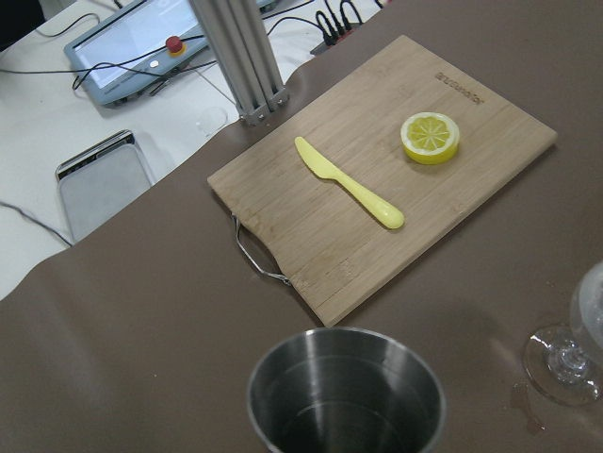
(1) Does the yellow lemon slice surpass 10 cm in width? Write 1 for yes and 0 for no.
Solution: 0
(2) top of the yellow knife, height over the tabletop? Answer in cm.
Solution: 2.0
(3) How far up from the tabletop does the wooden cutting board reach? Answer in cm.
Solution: 1.7
